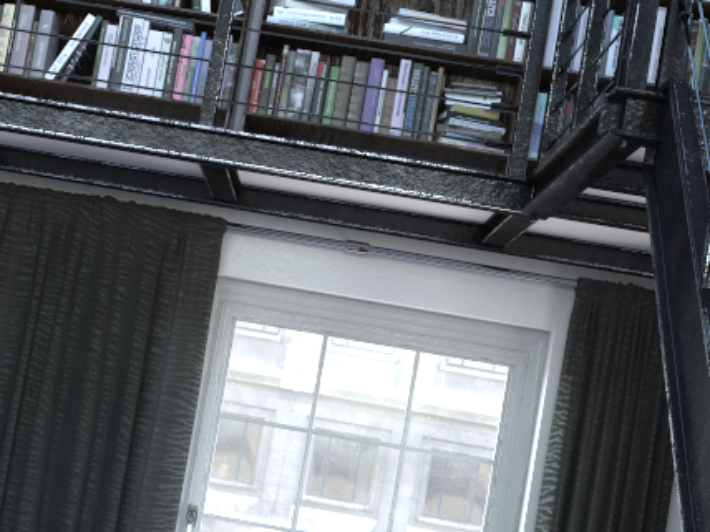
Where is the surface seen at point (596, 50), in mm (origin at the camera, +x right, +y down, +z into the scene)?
(559, -502, 3496)

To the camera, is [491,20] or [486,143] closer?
[486,143]

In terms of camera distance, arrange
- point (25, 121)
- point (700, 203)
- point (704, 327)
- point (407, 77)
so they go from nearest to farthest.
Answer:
point (704, 327) < point (700, 203) < point (25, 121) < point (407, 77)

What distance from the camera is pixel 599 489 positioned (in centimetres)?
478

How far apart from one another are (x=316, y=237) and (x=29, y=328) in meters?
0.99

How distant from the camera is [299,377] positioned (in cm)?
502

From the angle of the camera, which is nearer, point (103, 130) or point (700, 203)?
point (700, 203)

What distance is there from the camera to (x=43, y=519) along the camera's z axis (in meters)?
4.73

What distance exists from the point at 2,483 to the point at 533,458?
175 cm

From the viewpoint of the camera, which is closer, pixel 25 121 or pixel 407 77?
pixel 25 121

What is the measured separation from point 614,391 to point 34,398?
1886 mm

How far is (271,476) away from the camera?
16.4ft

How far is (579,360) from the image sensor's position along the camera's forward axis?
15.8 feet

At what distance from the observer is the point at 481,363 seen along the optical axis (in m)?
5.05

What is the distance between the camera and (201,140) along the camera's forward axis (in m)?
4.01

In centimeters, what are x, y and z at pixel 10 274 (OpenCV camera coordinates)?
(-114, 3, 478)

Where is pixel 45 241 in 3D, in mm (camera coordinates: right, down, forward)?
(-1018, -82, 4779)

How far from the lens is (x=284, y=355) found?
5.03 m

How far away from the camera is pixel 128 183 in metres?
4.87

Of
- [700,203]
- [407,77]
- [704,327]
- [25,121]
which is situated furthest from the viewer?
[407,77]

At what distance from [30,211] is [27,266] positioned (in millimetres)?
182

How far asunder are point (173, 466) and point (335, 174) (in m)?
1.29

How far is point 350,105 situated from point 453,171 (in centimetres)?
80
